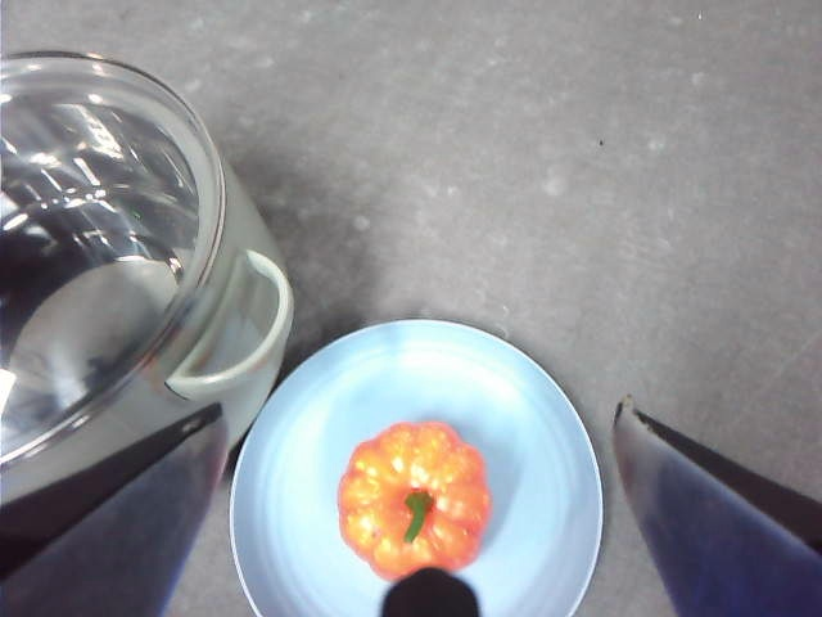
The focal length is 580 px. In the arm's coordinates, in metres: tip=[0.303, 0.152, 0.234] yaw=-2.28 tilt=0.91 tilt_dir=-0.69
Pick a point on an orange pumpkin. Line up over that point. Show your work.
Orange pumpkin: pixel (415, 498)
Where the gripper would land: (424, 540)
Offset right in the image ≈ -0.004 m
Offset up in the image ≈ 0.017 m
Image right, in the arm's axes = (cos(yaw), sin(yaw)) = (cos(-2.28), sin(-2.28)) = (-0.651, -0.759)
Image up, in the arm's axes = (-sin(yaw), cos(yaw)) = (0.759, -0.651)
Move = offset right × image right + offset up × image up = -0.004 × (-0.651, -0.759) + 0.017 × (0.759, -0.651) = (0.016, -0.008) m
New position = tip + move = (0.303, 0.152) + (0.016, -0.008) = (0.319, 0.144) m
Distance to move = √(0.016² + (-0.008)²) = 0.018 m
Lined up to begin with (within 0.02 m)? 0.018 < 0.02, so yes
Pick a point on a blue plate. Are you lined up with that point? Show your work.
Blue plate: pixel (415, 372)
Where the gripper would land: (424, 540)
Offset right in the image ≈ -0.006 m
Offset up in the image ≈ 0.107 m
Image right, in the arm's axes = (cos(yaw), sin(yaw)) = (cos(-2.28), sin(-2.28)) = (-0.651, -0.759)
Image up, in the arm's axes = (-sin(yaw), cos(yaw)) = (0.759, -0.651)
Move = offset right × image right + offset up × image up = -0.006 × (-0.651, -0.759) + 0.107 × (0.759, -0.651) = (0.085, -0.065) m
New position = tip + move = (0.303, 0.152) + (0.085, -0.065) = (0.388, 0.087) m
Distance to move = √(0.085² + (-0.065)²) = 0.107 m
Lined up (within 0.02 m)? 0.107 ≥ 0.02, so no
